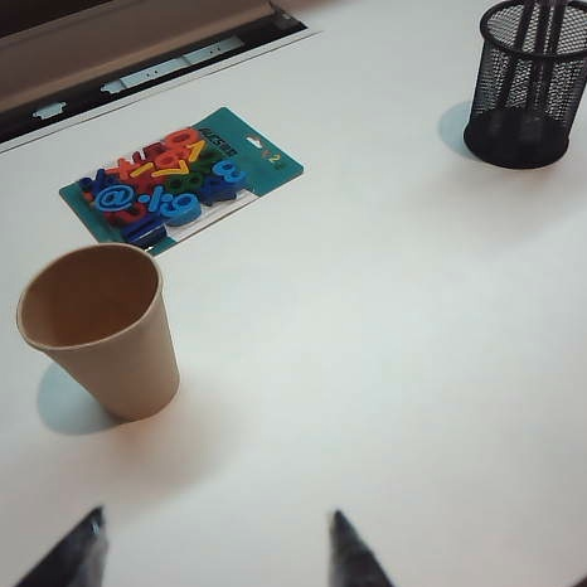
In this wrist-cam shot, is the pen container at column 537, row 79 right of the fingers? yes
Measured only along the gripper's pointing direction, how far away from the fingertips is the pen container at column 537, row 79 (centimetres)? 36.7
